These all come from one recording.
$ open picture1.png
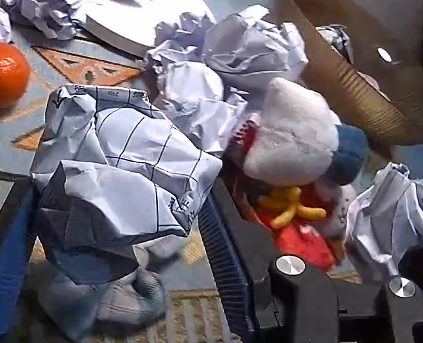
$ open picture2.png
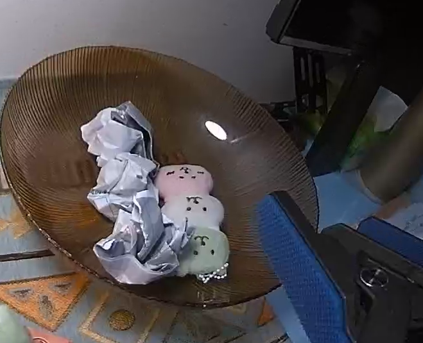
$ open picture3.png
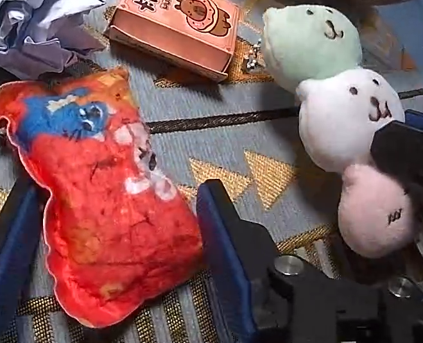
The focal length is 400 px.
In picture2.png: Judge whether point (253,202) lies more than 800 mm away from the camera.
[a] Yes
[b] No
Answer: [b] No
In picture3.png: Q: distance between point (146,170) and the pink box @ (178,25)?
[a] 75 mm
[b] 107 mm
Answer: [a] 75 mm
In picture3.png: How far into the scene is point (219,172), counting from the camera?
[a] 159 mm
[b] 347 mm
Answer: [a] 159 mm
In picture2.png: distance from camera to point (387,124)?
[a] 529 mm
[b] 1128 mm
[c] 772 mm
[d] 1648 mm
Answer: [a] 529 mm
